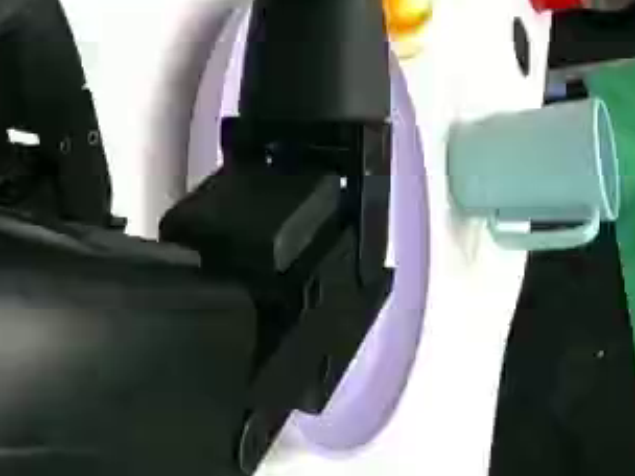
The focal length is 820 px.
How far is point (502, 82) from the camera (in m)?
0.68
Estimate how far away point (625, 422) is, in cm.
83.8
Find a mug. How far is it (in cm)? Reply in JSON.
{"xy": [542, 165], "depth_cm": 51.5}
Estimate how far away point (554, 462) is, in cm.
84.4
